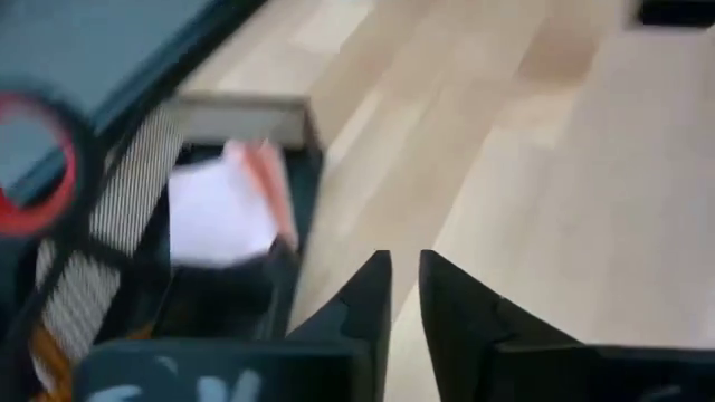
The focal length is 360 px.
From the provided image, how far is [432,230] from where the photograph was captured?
0.22 metres

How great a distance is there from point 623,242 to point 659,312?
0.04m

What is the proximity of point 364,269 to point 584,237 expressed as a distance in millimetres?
182

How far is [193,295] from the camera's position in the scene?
0.597ft

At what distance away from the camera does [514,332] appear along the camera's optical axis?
6.0cm

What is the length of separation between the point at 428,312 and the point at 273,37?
30.2 cm

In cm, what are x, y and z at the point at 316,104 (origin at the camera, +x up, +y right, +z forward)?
(7.6, -3.4, 27.6)

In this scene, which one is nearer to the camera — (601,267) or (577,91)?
(601,267)

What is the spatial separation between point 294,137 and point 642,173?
227mm

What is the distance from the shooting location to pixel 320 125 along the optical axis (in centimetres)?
26.5

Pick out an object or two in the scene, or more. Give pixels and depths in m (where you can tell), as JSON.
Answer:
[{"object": "organizer", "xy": [229, 293], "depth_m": 0.183}, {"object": "scissor handle", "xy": [36, 168]}]

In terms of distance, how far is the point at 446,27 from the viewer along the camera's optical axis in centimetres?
31.1

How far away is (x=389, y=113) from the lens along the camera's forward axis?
0.27 m

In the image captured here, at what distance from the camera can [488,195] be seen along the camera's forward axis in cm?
23.0

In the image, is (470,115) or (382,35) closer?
(470,115)

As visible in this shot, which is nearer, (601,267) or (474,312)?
(474,312)

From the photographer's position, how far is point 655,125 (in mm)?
249

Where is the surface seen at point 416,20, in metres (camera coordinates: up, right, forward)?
(0.162, 0.049, 0.317)
